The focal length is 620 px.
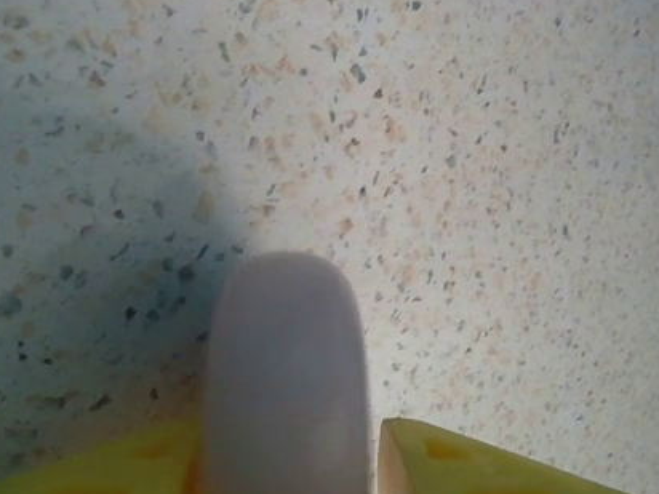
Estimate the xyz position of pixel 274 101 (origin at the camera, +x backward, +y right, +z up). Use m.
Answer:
(-0.115, -0.010, 0.027)

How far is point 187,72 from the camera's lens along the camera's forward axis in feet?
0.332

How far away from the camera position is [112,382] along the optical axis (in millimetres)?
95

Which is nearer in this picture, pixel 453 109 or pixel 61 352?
pixel 61 352

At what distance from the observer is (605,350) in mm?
243

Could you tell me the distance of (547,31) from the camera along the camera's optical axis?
196 millimetres

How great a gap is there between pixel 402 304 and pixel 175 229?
0.065m

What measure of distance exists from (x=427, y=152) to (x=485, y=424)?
80 mm

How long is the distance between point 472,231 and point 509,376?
0.159 ft

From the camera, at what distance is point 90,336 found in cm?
9.1

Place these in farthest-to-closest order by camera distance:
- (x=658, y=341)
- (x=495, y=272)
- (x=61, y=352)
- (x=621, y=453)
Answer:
(x=658, y=341) > (x=621, y=453) > (x=495, y=272) > (x=61, y=352)

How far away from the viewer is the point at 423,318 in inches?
6.07

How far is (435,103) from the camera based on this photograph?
154 mm

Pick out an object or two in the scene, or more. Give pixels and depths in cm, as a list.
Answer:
- pale pink case (285, 432): 6.4 cm

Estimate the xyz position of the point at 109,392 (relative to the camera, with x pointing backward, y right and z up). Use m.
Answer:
(-0.094, -0.034, -0.022)

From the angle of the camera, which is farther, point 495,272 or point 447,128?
point 495,272

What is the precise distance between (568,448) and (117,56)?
0.652 feet

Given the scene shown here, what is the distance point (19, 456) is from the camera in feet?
0.278
